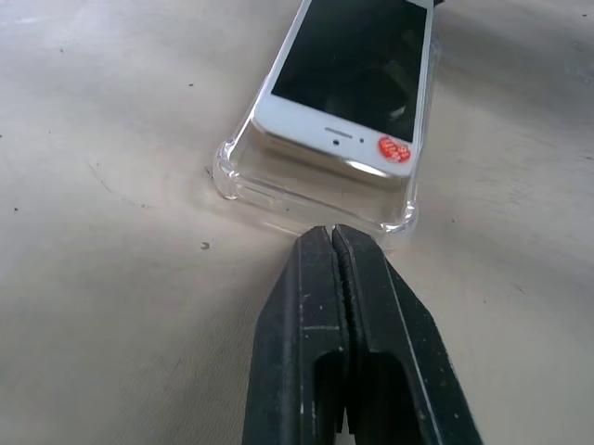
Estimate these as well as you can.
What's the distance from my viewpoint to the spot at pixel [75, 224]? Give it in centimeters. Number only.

9.5

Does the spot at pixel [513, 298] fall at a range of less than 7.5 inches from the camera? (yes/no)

yes

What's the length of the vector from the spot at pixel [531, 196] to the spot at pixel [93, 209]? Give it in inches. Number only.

5.6

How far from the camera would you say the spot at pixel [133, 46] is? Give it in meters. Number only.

0.130

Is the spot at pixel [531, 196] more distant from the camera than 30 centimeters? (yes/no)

no

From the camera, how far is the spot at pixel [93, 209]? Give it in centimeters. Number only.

9.7

